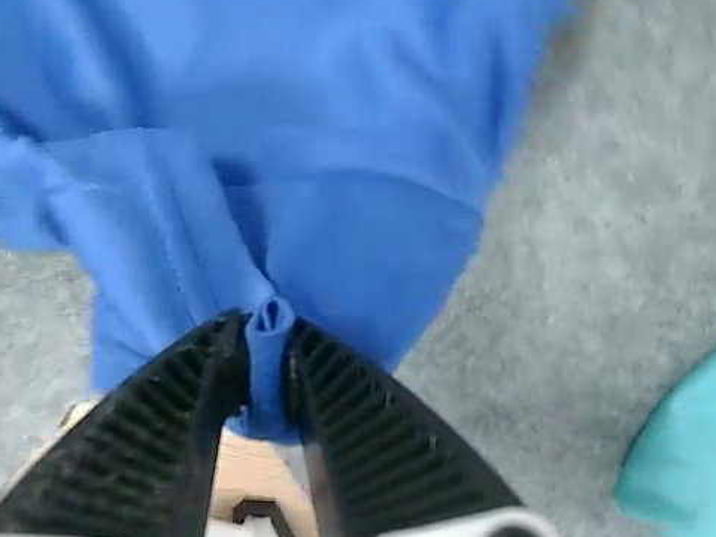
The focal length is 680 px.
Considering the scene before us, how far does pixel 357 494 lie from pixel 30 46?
0.191 m

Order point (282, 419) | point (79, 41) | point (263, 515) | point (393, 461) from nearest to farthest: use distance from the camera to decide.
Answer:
1. point (393, 461)
2. point (282, 419)
3. point (79, 41)
4. point (263, 515)

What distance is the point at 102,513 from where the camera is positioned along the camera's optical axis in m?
0.083

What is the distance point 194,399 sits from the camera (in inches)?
4.22

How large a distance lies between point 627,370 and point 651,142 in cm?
8.5

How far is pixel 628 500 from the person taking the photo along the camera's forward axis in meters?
0.278

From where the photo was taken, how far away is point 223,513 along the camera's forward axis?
28.0 centimetres

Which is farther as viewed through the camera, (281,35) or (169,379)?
(281,35)

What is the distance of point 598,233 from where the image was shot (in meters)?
0.240

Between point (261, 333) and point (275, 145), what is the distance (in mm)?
105

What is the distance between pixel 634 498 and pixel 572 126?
0.494ft

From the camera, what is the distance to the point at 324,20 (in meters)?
0.211

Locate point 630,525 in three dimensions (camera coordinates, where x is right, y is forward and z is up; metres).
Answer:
(0.109, 0.284, -0.103)

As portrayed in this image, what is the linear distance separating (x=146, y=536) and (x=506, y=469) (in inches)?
8.52

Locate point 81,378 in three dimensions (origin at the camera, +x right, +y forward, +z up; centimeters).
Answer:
(-10.5, 25.6, -4.2)

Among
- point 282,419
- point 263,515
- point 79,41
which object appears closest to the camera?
point 282,419

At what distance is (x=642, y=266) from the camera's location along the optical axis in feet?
0.802

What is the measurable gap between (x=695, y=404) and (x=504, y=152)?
121 millimetres

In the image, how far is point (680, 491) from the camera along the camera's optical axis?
274mm

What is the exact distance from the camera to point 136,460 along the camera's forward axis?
0.092 meters

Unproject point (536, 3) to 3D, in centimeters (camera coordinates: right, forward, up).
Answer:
(5.4, 20.6, 8.0)

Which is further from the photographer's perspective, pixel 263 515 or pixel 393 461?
pixel 263 515

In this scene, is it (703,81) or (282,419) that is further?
(703,81)
